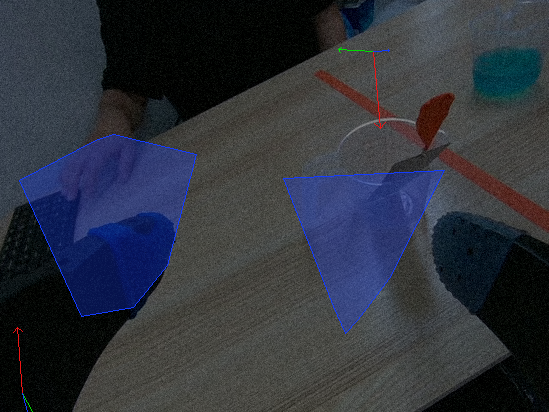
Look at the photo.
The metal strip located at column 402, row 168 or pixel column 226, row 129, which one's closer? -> metal strip located at column 402, row 168
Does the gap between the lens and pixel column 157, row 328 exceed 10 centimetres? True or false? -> True
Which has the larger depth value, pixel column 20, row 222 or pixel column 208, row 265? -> pixel column 20, row 222
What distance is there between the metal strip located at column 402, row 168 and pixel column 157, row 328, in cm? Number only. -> 29.9
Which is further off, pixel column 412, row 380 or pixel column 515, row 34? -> pixel column 515, row 34
